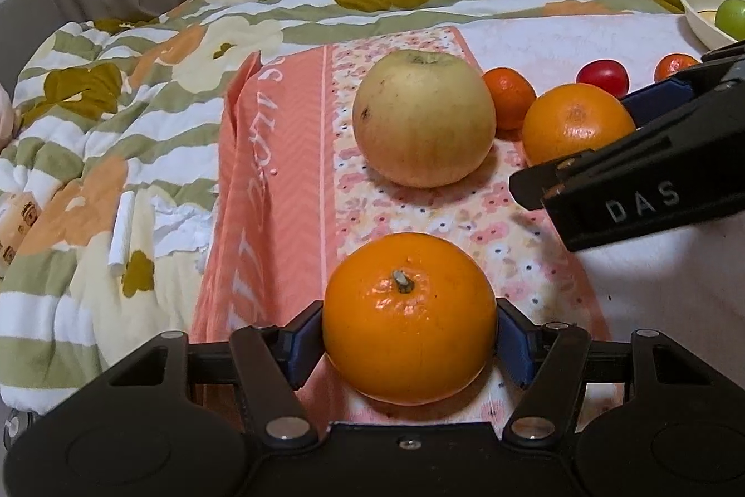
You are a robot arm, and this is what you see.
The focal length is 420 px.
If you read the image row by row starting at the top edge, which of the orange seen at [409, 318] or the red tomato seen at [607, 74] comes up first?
the red tomato
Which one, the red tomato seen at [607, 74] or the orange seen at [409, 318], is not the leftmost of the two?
the red tomato
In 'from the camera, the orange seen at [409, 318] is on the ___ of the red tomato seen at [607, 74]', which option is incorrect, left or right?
right
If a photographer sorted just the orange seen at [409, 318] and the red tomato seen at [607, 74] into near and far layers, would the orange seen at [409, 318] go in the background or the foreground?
the foreground
